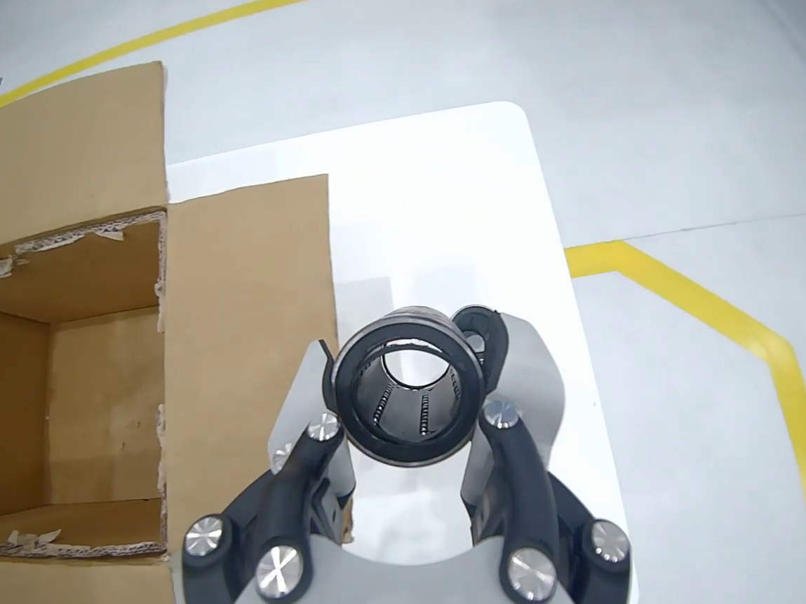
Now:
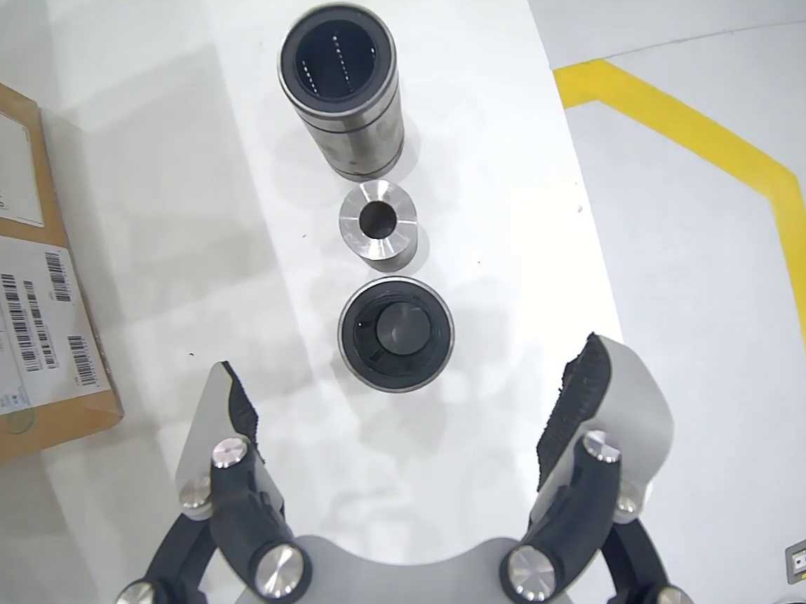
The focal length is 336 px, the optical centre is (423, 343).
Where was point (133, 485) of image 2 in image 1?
hidden
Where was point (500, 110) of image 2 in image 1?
[550, 342]
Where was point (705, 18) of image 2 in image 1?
[710, 213]
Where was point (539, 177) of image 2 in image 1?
[570, 383]
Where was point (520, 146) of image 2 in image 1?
[560, 364]
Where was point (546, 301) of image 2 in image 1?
[569, 459]
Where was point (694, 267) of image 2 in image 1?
[699, 415]
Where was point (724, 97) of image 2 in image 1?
[725, 276]
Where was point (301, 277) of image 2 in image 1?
hidden
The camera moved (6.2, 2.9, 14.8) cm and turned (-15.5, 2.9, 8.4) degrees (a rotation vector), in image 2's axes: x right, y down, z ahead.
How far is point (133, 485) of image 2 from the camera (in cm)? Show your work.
Same point in image 1: hidden, so can't triangulate
Depth by eye ≈ 22.6 cm
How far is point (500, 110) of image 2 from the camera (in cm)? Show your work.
Same point in image 1: (550, 342)
Lens distortion: too large to triangulate
Depth by eye ≈ 20.0 cm
